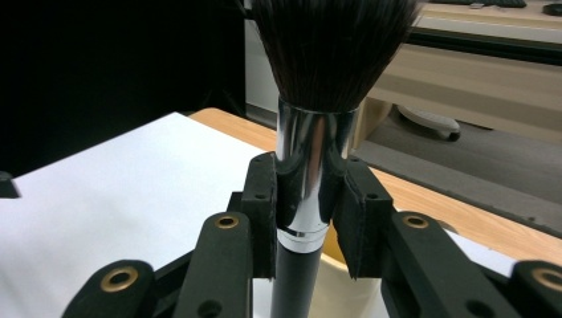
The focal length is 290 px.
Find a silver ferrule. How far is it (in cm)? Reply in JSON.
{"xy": [313, 131], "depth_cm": 7.6}
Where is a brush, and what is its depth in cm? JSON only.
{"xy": [333, 40], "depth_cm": 5.8}
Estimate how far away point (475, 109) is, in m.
1.216
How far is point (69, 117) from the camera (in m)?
1.059
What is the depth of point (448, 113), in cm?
129.3
